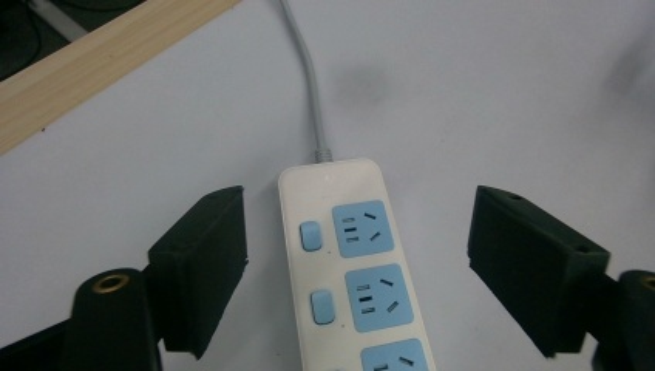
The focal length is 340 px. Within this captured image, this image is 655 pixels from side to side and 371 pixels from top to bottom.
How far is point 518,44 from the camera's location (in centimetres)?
33.0

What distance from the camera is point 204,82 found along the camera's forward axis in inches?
11.32

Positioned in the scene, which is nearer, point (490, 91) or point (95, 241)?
point (95, 241)

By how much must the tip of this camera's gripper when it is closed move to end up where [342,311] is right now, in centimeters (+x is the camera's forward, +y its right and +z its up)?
(7.5, -0.1, -6.3)

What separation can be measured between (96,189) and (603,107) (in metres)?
0.430

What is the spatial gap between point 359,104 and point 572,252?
0.238 m

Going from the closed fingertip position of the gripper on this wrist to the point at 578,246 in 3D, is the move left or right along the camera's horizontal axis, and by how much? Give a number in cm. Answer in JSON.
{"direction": "right", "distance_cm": 4.1}

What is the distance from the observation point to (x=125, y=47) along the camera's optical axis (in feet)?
0.987

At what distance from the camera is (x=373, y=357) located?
179 millimetres

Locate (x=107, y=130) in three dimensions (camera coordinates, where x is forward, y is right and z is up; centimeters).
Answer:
(26.3, -17.4, 4.4)

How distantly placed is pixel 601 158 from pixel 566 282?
283 millimetres

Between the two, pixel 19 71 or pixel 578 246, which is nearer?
pixel 578 246

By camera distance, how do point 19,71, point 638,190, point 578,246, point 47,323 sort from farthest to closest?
point 19,71 > point 638,190 > point 47,323 > point 578,246

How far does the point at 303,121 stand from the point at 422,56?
0.443 ft

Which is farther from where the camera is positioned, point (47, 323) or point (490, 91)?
point (490, 91)

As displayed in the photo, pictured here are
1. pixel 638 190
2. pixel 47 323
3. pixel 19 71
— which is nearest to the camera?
pixel 47 323

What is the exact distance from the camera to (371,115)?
0.284m

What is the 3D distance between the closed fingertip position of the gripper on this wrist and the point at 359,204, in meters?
0.104

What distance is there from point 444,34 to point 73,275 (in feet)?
1.205

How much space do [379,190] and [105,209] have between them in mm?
192

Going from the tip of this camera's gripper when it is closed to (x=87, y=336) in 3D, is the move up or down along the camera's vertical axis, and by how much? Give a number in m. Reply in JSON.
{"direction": "down", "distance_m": 0.016}

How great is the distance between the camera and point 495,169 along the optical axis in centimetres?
26.9

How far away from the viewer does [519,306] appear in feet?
0.263

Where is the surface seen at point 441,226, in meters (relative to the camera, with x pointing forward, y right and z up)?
(0.245, 0.083, -0.030)

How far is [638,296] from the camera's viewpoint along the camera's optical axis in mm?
60

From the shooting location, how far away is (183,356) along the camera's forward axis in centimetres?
20.1

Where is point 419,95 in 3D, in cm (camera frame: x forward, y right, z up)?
(29.6, 8.1, 8.0)
